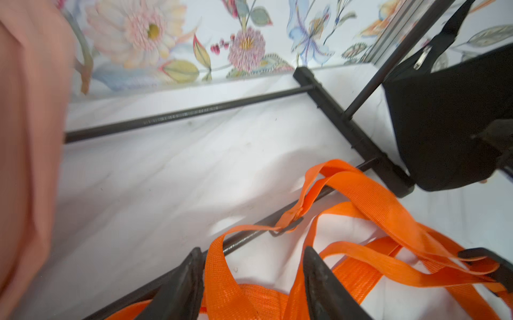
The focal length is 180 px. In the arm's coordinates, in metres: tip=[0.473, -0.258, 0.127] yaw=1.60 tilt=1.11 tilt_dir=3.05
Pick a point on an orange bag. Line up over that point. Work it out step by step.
Orange bag: at (367, 202)
Spot straight below the gripper: (228, 276)
Offset right in the image ≈ 0.164 m
Offset up in the image ≈ 0.072 m
Image right, in the arm's axes = (cos(yaw), sin(yaw)) = (cos(1.60), sin(1.60)) = (-0.029, 1.000)
Image up, in the arm's axes = (-sin(yaw), cos(yaw)) = (-1.000, -0.029)
Move = offset right * image right + offset up * image up = 0.164 * (-0.029, 1.000) + 0.072 * (-1.000, -0.029) = (-0.077, 0.162) m
Goal = tip + move = (0.473, -0.258) + (-0.077, 0.162) = (0.396, -0.096) m
Distance to move = sqrt((-0.077)^2 + 0.162^2) = 0.179 m
Lined up before the move (within 0.02 m)? 0.179 >= 0.02, so no
